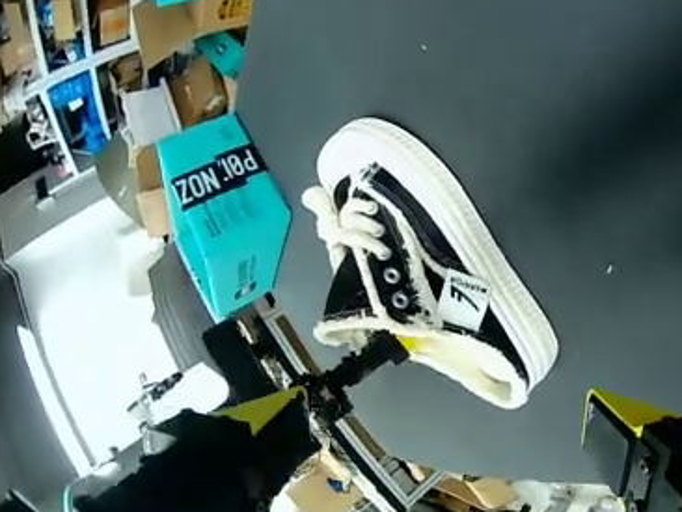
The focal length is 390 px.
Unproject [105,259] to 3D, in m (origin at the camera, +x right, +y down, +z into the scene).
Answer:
(-2.224, 0.048, 3.171)

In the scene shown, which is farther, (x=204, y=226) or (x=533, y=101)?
(x=204, y=226)

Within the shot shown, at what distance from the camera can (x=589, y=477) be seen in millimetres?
292

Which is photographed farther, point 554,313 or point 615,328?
point 554,313

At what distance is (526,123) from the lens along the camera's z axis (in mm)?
208

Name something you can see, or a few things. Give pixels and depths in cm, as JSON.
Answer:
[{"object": "box", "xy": [231, 203], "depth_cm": 55.8}, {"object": "shoe", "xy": [427, 265], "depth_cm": 26.6}]

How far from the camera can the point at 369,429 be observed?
809 millimetres

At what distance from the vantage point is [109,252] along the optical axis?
319.6 centimetres

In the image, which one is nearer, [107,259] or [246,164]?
[246,164]

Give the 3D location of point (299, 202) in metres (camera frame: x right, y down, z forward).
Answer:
(-0.060, -0.074, 0.547)

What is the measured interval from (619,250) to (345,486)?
1755 mm

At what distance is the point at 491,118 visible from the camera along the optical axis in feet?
0.747

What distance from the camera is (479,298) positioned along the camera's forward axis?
0.843 ft

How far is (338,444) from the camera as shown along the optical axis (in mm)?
1395

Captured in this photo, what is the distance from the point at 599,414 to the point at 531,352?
20.4 cm

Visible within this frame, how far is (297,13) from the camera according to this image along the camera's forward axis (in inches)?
14.23

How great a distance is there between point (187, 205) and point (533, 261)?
0.466 metres

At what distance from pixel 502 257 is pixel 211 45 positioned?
182.6 cm
